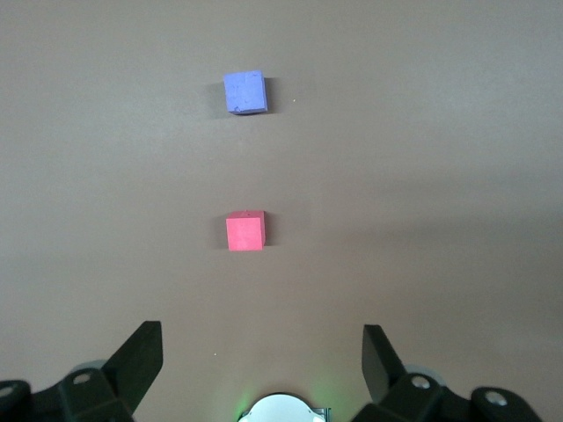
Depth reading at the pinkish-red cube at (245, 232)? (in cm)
Roughly 59.8cm
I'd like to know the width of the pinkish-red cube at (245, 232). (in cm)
Roughly 6.8cm
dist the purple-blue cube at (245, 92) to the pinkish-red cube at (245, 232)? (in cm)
Roughly 23.3cm
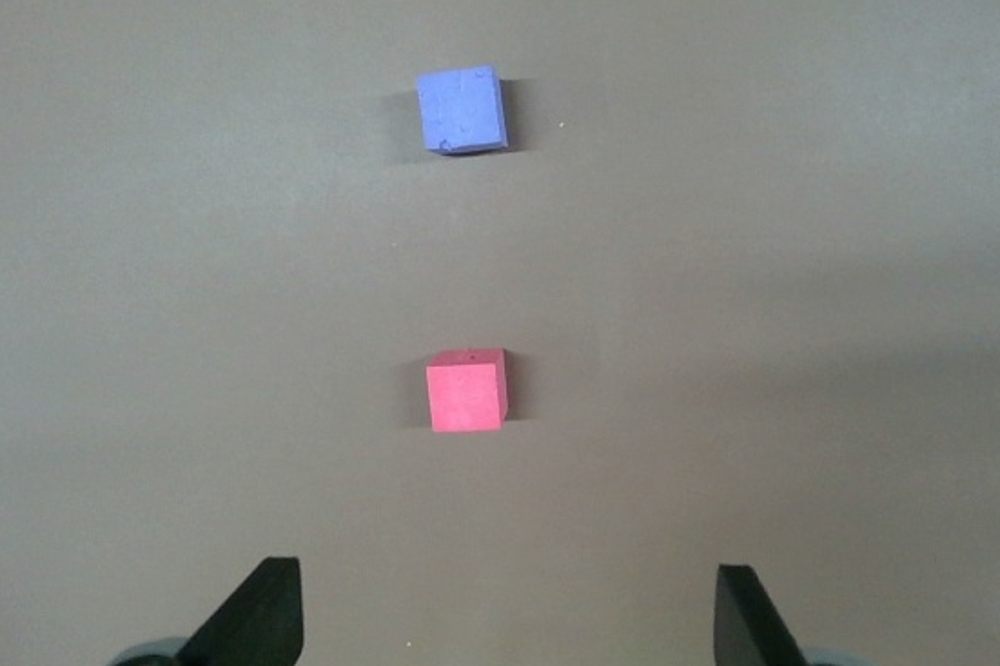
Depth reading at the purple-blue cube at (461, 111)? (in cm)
Roughly 56.0cm
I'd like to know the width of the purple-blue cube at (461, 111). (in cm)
Roughly 6.8cm
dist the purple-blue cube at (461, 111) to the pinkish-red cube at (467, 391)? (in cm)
Roughly 23.0cm
